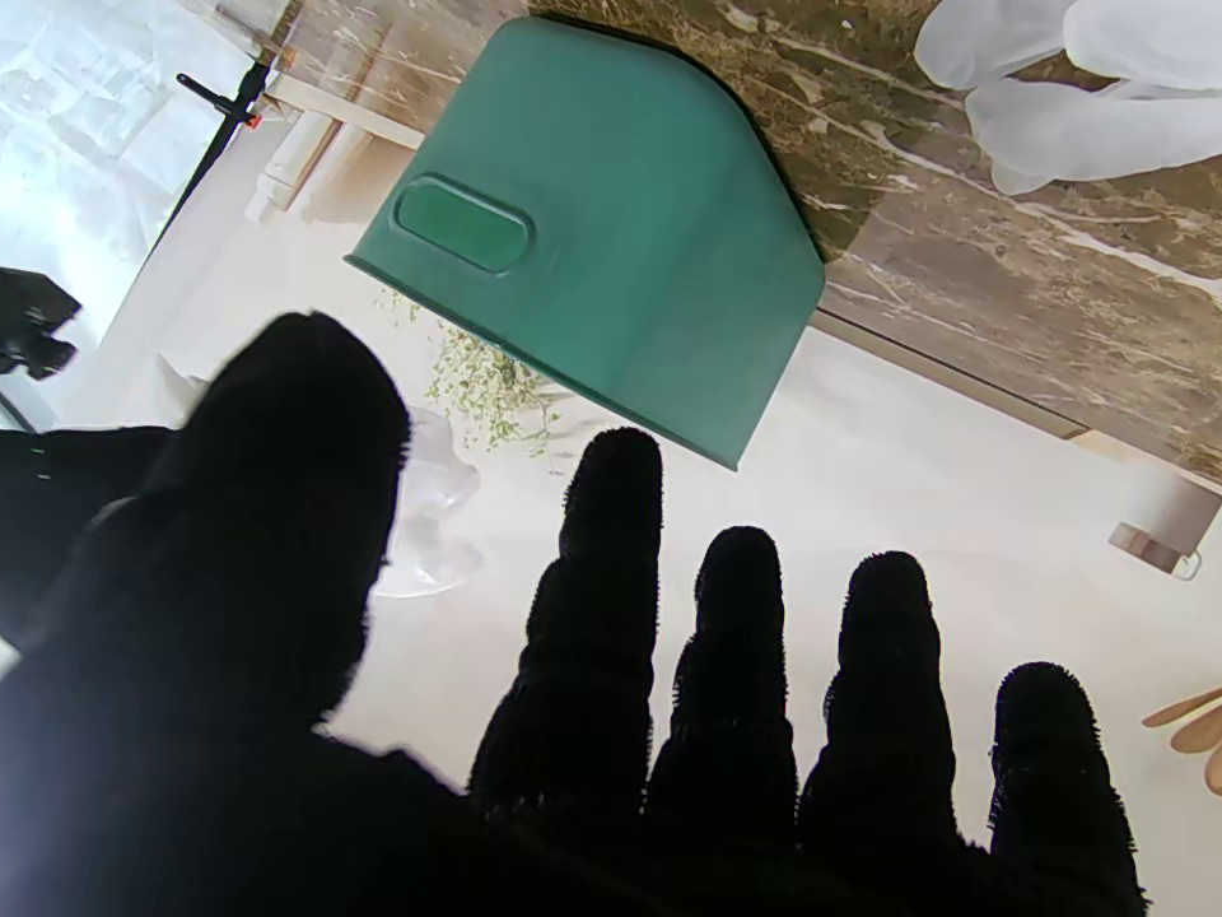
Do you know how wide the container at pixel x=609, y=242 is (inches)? Looks like 5.8 in.
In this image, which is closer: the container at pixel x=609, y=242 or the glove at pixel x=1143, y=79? The glove, I think.
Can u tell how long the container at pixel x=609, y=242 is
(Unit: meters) Probably 0.243 m.
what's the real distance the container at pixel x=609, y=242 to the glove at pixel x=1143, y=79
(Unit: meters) I get 0.185 m.
